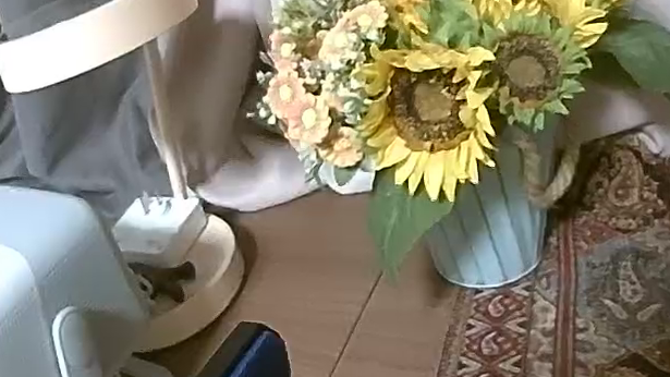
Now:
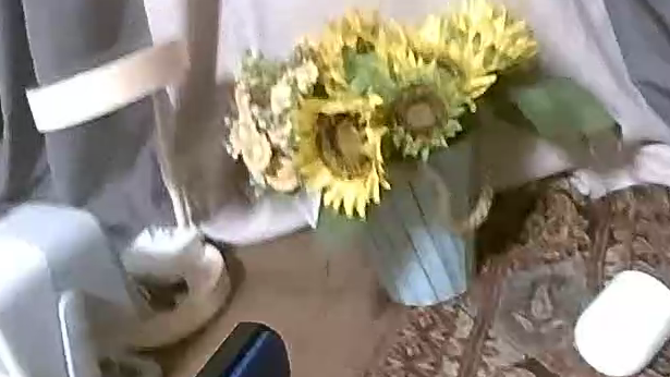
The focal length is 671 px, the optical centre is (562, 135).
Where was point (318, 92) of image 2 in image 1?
[392, 41]
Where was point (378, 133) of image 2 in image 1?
[481, 96]
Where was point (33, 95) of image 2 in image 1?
[0, 46]
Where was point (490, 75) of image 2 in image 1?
[601, 22]
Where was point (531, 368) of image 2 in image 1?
[637, 366]
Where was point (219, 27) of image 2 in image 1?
out of view
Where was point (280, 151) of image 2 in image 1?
[341, 118]
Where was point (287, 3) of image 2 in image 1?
out of view
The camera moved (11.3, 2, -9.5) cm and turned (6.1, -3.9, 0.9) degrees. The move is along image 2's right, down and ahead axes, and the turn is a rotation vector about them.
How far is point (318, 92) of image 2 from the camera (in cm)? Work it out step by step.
In image 1: (392, 41)
Lens distortion: too large to triangulate
Depth by eye ≈ 49.8 cm
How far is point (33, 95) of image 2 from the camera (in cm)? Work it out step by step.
In image 1: (0, 46)
Lens distortion: too large to triangulate
Depth by eye ≈ 47.5 cm
